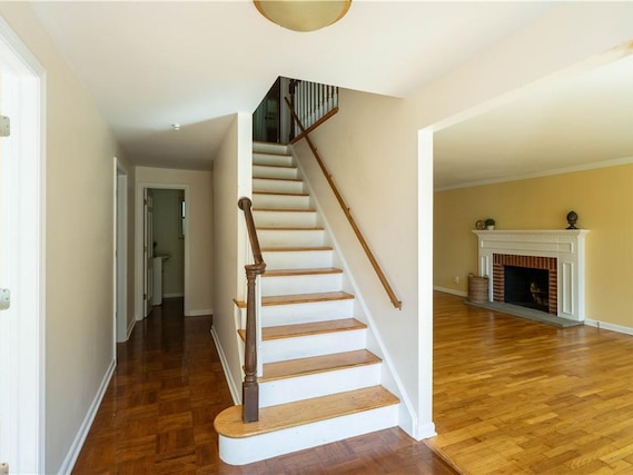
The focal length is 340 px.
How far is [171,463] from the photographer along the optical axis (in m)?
1.86

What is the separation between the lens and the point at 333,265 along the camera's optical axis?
3241 millimetres

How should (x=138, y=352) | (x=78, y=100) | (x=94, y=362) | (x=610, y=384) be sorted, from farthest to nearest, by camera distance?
(x=138, y=352) > (x=610, y=384) > (x=94, y=362) > (x=78, y=100)

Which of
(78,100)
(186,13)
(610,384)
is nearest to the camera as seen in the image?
(186,13)

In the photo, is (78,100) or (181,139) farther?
(181,139)

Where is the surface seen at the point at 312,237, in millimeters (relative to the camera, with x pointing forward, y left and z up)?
(3461, 45, -1)

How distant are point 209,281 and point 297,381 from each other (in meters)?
3.45

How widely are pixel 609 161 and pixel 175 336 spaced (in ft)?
19.3

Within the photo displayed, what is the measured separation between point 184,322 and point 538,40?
491cm

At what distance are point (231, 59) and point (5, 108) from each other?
0.99 m

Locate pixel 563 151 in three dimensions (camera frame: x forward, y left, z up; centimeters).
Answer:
(389, -283, 98)

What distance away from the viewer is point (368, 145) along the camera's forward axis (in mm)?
2680

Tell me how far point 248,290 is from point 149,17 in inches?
55.2

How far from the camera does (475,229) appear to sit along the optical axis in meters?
6.26

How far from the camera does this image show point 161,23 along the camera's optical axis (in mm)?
1448

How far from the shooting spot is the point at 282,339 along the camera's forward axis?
7.79 ft

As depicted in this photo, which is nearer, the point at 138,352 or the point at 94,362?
the point at 94,362

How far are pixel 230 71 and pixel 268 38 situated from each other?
46 centimetres

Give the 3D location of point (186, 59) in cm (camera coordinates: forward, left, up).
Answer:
(178, 68, 93)

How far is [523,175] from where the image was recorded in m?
5.34

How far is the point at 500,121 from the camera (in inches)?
113

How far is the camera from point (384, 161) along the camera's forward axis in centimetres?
245

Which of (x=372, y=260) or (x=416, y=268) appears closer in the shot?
(x=416, y=268)
